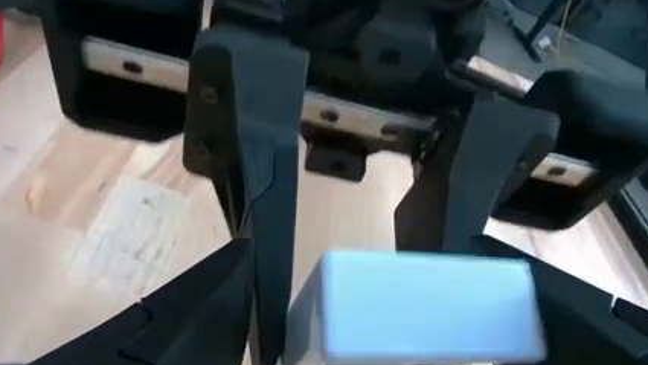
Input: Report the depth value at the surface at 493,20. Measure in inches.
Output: 154.0 inches
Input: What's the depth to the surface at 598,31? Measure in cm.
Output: 404.3 centimeters
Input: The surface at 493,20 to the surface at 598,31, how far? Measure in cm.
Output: 92.6 centimeters
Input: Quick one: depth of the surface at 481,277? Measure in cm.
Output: 7.7 centimeters
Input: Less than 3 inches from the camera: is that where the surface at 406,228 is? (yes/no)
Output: no
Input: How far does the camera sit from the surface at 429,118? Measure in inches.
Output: 6.2 inches
